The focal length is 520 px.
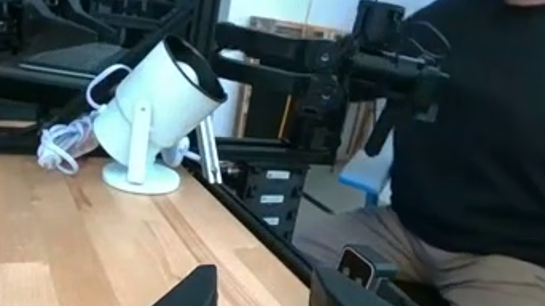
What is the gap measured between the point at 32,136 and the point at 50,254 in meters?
0.32

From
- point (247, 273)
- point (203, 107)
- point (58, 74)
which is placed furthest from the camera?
point (58, 74)

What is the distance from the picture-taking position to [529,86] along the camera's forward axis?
0.70 m

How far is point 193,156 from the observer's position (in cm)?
76.6

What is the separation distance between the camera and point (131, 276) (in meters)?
0.45

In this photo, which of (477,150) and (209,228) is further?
(477,150)

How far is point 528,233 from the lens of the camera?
28.82 inches

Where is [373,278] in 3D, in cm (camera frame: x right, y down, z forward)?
(8.8, 11.1, 46.0)

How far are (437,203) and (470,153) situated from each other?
8.8 cm

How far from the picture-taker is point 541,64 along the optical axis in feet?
2.29

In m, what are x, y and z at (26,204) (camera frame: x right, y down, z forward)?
(-0.273, 0.057, 0.542)

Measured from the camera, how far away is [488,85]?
0.73m

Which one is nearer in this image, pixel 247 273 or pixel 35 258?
pixel 35 258

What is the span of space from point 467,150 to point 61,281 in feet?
1.88

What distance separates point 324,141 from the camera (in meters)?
0.96

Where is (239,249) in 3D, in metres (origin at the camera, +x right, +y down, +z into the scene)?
(-0.036, 0.105, 0.554)

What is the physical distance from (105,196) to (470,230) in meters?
0.51

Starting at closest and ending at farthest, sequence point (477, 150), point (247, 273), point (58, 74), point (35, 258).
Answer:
point (35, 258), point (247, 273), point (477, 150), point (58, 74)

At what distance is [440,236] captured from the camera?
0.80 meters

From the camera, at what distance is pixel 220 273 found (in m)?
0.49

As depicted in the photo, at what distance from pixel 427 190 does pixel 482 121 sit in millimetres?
127

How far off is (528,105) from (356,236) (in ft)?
1.03
